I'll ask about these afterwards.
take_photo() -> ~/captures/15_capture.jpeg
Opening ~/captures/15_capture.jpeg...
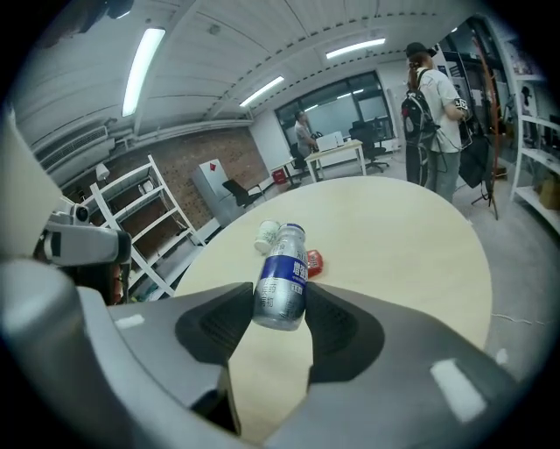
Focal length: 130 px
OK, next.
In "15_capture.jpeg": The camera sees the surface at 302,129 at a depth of 2.33 meters.
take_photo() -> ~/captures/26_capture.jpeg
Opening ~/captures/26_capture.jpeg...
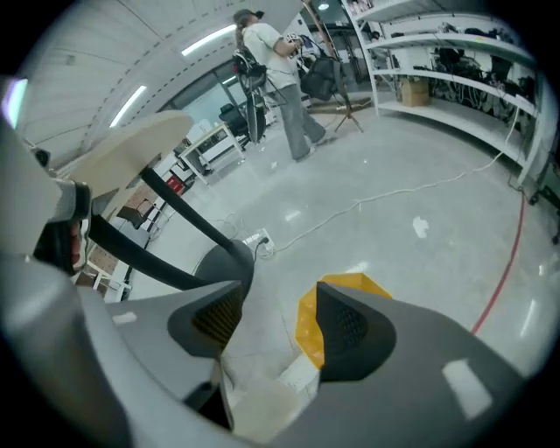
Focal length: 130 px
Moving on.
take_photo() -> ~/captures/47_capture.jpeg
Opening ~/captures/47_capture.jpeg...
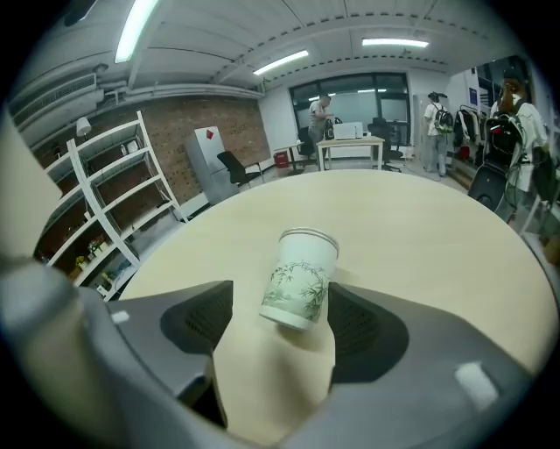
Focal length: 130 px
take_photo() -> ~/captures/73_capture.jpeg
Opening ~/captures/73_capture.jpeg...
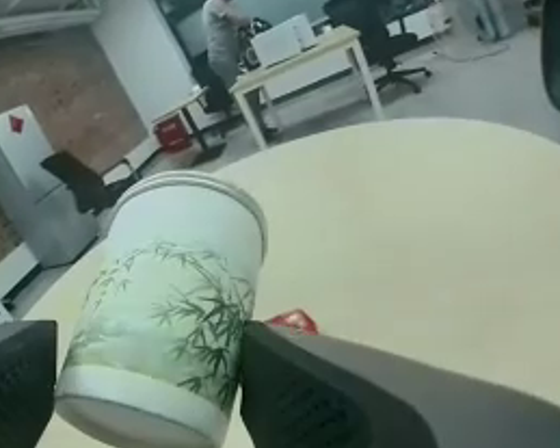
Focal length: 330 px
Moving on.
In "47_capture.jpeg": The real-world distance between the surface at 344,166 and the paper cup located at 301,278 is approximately 3.81 meters.
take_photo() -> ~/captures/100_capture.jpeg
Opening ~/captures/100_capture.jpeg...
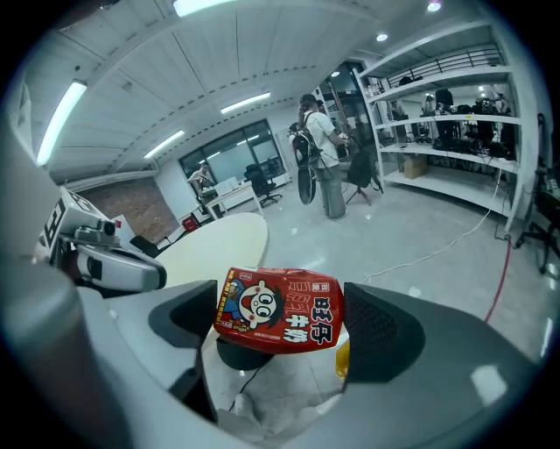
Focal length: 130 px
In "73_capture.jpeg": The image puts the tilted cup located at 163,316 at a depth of 0.09 meters.
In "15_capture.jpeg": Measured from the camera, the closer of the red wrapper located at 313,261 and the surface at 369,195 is the red wrapper located at 313,261.
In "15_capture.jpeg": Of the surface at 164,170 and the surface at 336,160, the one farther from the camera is the surface at 336,160.
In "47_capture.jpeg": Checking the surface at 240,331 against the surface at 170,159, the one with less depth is the surface at 240,331.
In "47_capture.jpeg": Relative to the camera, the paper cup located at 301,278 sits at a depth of 0.12 meters.
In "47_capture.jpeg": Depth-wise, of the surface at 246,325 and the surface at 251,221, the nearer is the surface at 246,325.
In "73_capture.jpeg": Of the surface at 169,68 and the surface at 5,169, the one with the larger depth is the surface at 169,68.
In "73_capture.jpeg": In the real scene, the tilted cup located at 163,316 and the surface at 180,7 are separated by 5.58 meters, point to point.
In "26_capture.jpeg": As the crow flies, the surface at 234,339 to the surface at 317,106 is 4.38 meters.
